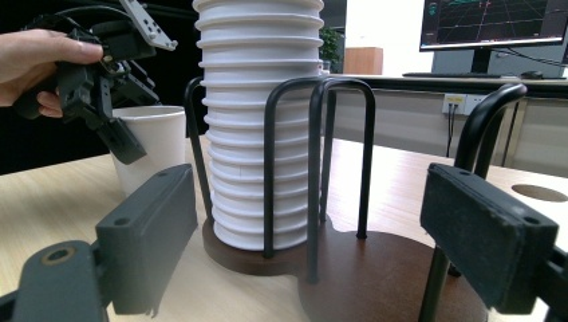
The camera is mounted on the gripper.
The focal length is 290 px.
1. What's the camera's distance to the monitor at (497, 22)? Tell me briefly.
About 1397 mm.
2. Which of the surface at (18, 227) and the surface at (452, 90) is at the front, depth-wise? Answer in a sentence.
The surface at (18, 227) is in front.
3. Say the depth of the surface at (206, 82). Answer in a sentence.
The depth is 185 mm.
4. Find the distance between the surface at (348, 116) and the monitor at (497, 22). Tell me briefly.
Somewhere around 824 mm.
